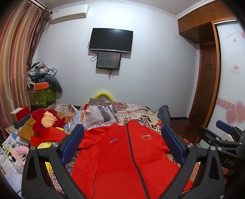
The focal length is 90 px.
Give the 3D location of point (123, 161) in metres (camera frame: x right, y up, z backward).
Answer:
(0.003, -0.292, -0.366)

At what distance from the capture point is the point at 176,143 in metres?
0.076

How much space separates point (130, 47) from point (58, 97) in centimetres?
171.1

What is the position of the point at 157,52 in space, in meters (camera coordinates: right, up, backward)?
(0.676, 0.903, -1.581)

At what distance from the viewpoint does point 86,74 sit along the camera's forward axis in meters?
1.577

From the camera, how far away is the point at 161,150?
0.445 metres

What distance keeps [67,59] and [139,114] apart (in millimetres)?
1612

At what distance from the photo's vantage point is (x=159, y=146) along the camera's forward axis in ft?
1.569

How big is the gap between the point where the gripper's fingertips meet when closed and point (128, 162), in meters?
0.344

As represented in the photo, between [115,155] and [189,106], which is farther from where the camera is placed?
[189,106]

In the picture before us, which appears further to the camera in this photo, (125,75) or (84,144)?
(125,75)

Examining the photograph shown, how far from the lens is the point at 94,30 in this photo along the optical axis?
1.291 m

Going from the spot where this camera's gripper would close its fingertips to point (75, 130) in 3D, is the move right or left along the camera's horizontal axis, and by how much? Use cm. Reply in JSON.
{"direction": "left", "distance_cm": 5.6}

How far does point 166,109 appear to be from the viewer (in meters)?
1.720

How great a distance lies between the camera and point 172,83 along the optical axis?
1.785 meters

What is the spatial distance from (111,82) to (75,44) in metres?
1.038

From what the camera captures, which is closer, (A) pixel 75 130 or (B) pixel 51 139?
(A) pixel 75 130

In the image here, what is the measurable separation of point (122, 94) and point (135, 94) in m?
0.239

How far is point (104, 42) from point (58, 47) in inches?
37.84

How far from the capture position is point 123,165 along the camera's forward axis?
338 millimetres

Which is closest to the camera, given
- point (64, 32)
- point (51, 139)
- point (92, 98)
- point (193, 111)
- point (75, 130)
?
point (75, 130)

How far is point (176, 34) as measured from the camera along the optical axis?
148.4cm

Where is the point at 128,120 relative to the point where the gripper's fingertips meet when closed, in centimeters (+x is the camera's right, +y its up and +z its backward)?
(5.3, -15.8, -66.6)

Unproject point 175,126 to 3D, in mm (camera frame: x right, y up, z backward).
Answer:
(1135, -594, -1735)

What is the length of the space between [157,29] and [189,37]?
0.846 m

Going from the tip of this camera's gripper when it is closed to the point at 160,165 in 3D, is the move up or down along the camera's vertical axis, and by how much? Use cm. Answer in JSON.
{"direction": "down", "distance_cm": 26.0}

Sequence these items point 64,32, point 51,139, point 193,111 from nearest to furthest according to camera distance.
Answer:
point 51,139 → point 64,32 → point 193,111
